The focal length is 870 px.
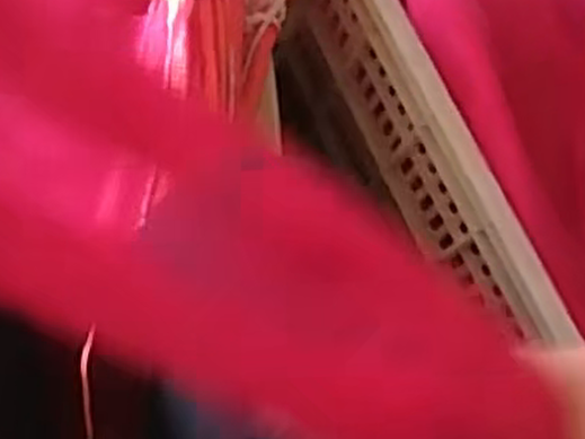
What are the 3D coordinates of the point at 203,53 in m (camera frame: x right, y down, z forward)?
(-0.059, -0.104, 0.558)

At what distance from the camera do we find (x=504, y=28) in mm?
686

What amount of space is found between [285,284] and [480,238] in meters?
0.303

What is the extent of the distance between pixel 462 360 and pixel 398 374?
0.079 ft

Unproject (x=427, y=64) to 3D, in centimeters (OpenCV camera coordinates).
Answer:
(8.4, -10.1, 61.6)

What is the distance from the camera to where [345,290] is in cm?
34.2

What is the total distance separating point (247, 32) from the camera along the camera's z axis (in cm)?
60.1

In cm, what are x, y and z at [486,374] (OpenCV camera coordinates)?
(6.7, 5.7, 33.4)

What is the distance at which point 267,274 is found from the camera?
340 millimetres

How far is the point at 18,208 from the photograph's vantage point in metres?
0.299

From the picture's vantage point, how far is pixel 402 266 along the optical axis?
341 mm

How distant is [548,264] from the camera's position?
0.588m

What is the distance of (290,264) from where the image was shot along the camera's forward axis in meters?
0.341

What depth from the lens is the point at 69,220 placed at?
309 mm
